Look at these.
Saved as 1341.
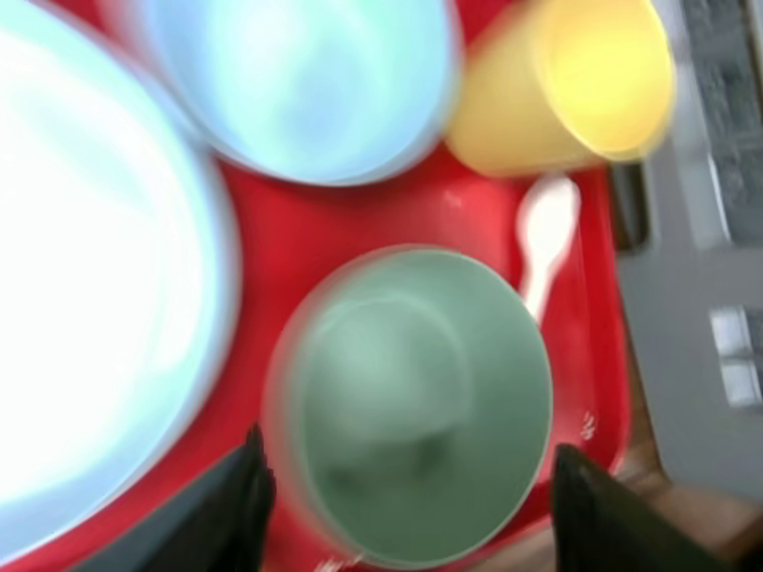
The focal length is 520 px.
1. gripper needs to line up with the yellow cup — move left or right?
right
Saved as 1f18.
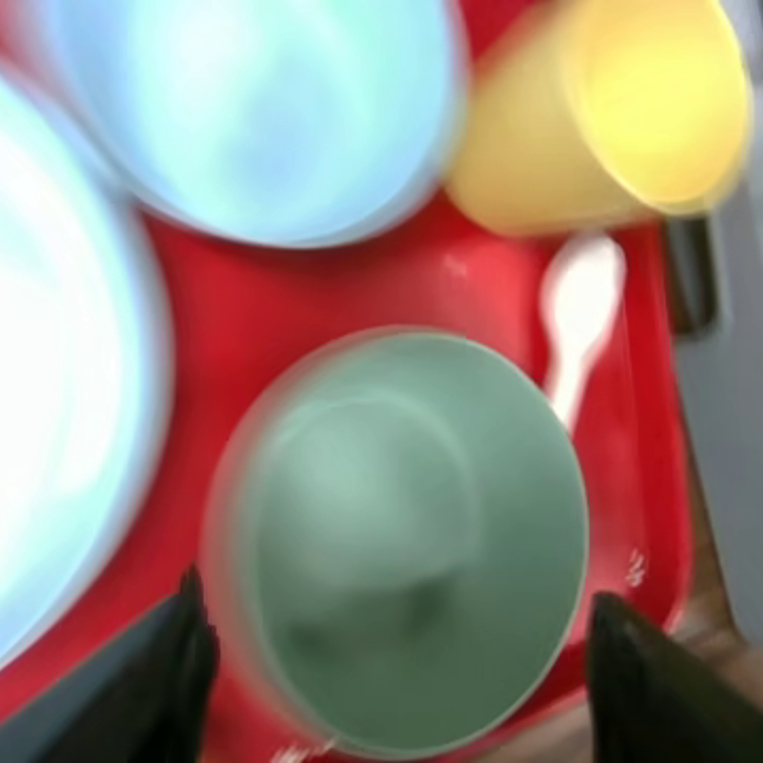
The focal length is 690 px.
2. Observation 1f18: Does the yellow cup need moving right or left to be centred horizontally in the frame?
left
